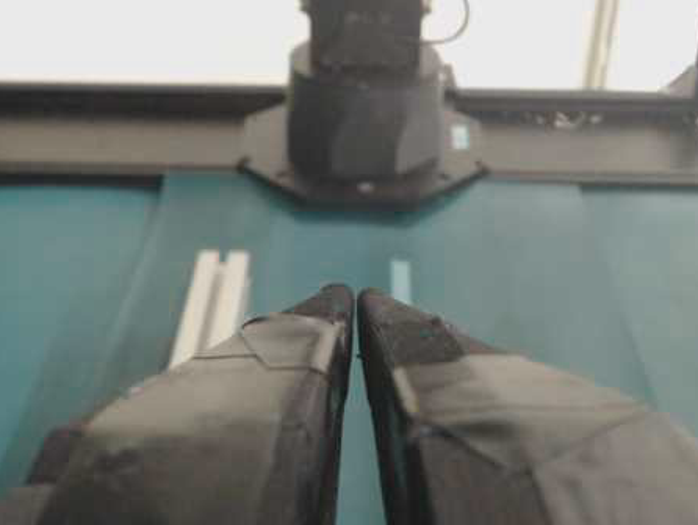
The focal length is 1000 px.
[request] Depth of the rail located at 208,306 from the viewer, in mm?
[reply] Estimated at 641 mm.
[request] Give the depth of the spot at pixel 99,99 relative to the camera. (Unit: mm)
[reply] The spot at pixel 99,99 sits about 950 mm away.
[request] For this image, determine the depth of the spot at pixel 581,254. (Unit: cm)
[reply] Maybe 70.9 cm.
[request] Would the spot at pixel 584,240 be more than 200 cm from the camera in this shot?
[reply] No
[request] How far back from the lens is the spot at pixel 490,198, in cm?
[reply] It's roughly 78.3 cm from the lens.
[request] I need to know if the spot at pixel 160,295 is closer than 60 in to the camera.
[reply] Yes
